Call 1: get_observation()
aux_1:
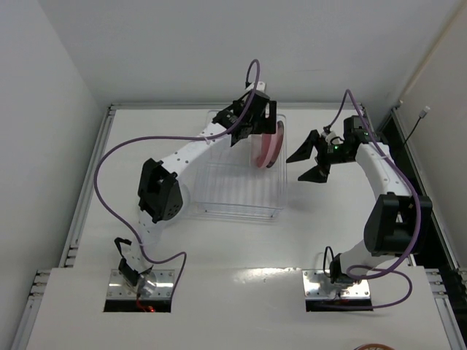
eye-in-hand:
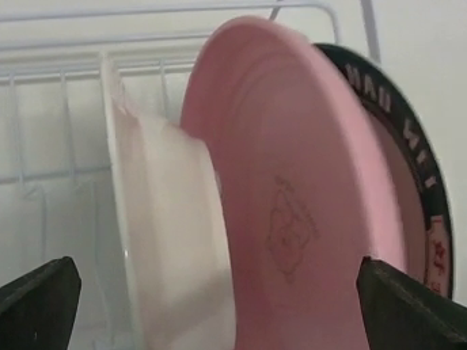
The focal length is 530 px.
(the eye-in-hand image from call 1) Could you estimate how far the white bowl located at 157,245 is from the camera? Approx. 17.3 cm
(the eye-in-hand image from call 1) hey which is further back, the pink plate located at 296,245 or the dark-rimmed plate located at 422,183 The pink plate
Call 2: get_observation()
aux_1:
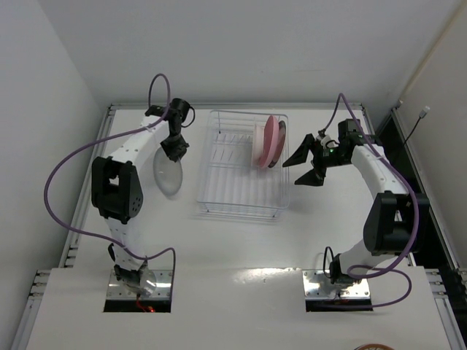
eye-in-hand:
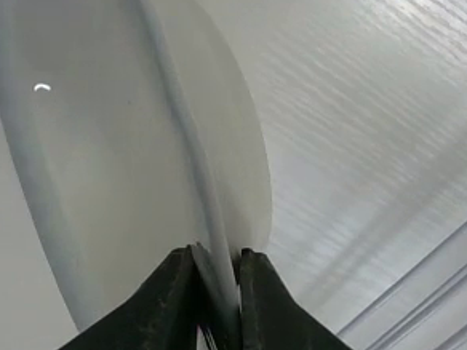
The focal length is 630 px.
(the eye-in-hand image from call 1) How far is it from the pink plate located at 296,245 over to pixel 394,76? Approx. 19.6 cm
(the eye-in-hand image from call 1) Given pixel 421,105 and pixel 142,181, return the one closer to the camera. Pixel 142,181
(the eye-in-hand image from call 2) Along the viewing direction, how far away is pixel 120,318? Approx. 9.7 cm
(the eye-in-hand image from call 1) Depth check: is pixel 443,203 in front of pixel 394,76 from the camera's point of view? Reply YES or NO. YES
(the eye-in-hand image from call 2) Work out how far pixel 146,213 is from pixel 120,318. Approx. 10.2 cm
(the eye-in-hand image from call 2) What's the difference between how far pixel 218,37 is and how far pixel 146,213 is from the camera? Approx. 3.4 cm
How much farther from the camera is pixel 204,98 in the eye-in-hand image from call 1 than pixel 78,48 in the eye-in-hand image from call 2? 7.7 cm
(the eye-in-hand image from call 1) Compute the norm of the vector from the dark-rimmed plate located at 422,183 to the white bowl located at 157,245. Approx. 10.2 cm
